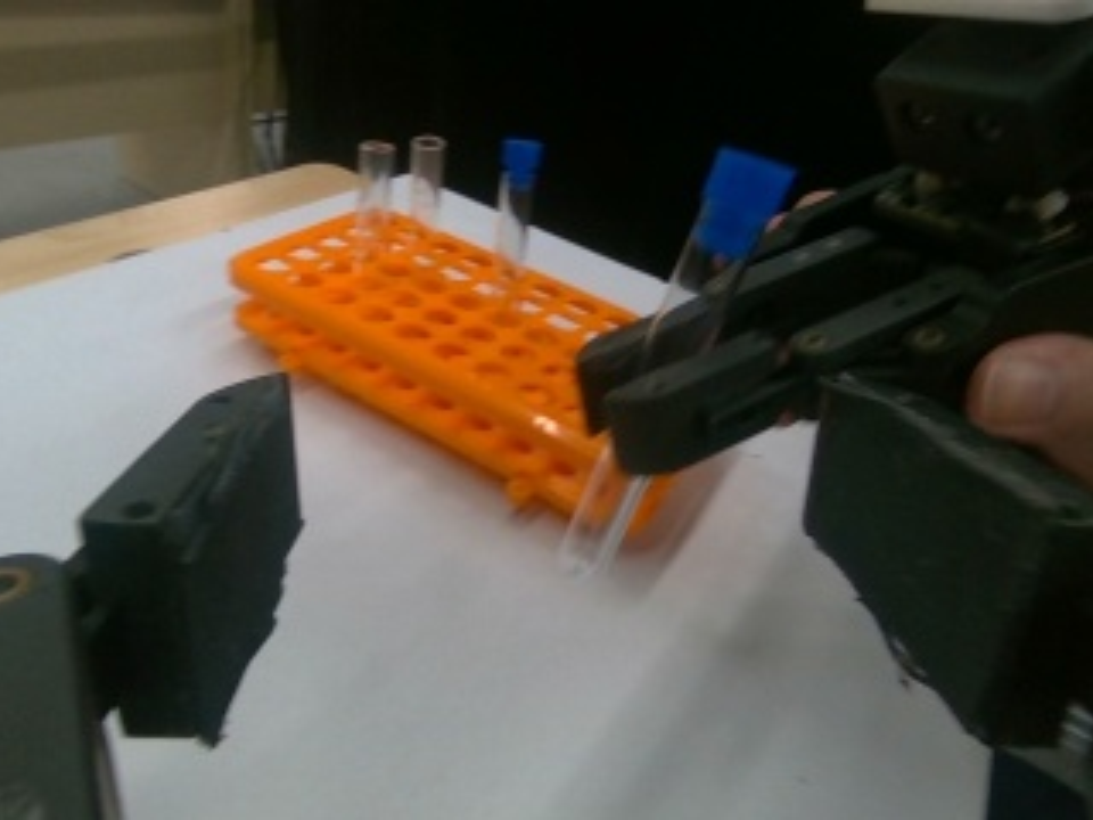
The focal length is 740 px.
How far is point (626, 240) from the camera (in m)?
1.210
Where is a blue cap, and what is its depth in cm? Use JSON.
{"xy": [746, 186], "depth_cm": 15.1}
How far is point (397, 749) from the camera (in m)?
0.235
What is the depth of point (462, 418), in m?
0.343
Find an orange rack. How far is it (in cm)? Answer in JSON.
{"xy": [445, 343], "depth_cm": 34.1}
